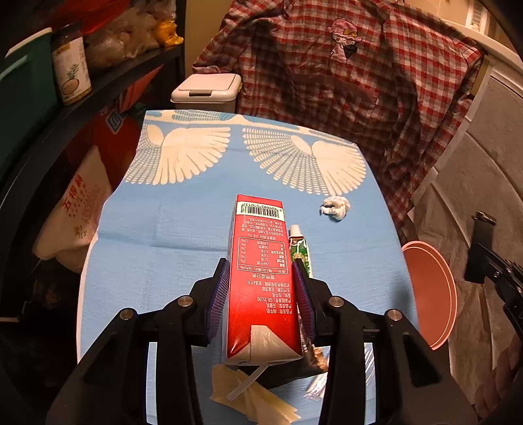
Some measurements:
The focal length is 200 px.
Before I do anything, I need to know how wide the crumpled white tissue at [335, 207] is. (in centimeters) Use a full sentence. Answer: Measured across, the crumpled white tissue at [335, 207] comes to 4.2 centimeters.
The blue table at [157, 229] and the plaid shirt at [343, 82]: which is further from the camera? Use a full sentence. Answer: Seen from the camera, of the blue table at [157, 229] and the plaid shirt at [343, 82] the further one is the plaid shirt.
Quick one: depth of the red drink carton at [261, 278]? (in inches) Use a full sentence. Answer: From where the picture was taken, the red drink carton at [261, 278] is about 4.3 inches away.
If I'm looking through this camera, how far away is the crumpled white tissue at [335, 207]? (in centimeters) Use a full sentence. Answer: In this image, the depth of the crumpled white tissue at [335, 207] is roughly 29.9 centimeters.
